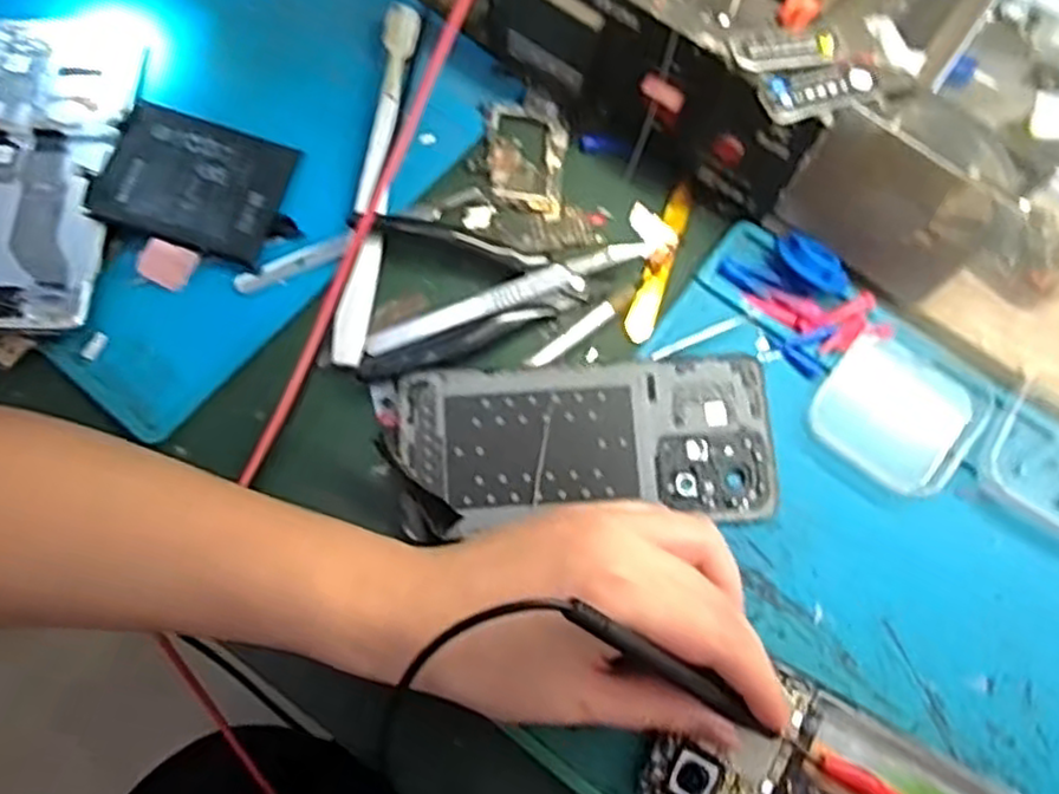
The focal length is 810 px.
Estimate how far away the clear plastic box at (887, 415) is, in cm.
35.3
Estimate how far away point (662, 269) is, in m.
0.383
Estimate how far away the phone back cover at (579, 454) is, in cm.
34.8
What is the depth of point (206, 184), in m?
0.373
